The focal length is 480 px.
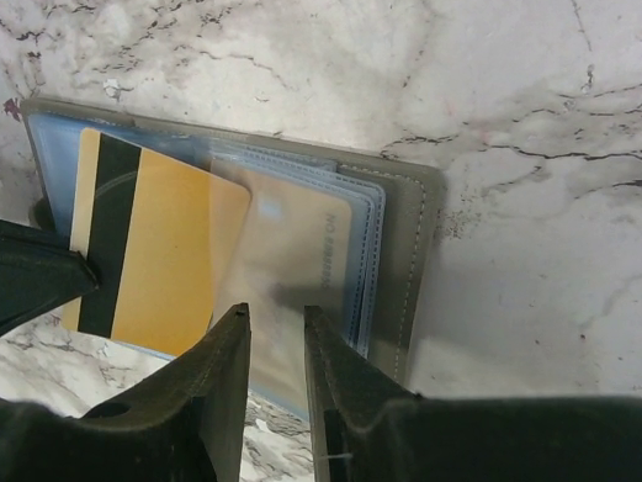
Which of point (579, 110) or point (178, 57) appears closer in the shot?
point (579, 110)

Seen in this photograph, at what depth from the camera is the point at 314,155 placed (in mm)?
139

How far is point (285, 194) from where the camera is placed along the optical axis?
0.467ft

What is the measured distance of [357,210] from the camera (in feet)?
0.445

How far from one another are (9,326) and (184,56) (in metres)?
0.108

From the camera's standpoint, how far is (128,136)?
0.506ft

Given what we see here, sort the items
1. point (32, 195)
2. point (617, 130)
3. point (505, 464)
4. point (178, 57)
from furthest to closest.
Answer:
point (32, 195) > point (178, 57) > point (617, 130) > point (505, 464)

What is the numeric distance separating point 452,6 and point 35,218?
186 millimetres

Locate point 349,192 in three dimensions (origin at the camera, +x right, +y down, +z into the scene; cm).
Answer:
(0.8, -1.3, 13.5)

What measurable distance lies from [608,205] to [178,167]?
0.115 meters

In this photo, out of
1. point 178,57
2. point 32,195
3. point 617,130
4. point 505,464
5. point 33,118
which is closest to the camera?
point 505,464

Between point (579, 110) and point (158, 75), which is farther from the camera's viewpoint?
point (158, 75)

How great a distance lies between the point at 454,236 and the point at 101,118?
0.128 meters

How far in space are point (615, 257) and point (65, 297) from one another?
0.166 meters

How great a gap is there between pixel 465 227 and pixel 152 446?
0.313ft

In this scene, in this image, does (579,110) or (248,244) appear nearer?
(579,110)

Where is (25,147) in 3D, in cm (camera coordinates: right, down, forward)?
(-12.5, -4.0, 19.7)

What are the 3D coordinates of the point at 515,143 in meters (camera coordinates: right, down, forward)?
(0.045, -0.022, 0.114)

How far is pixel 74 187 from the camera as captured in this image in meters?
0.174

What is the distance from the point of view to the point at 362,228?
0.137m

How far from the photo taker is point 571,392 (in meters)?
0.135

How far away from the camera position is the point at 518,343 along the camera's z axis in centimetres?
13.6

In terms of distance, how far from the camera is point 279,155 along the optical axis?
0.142 meters
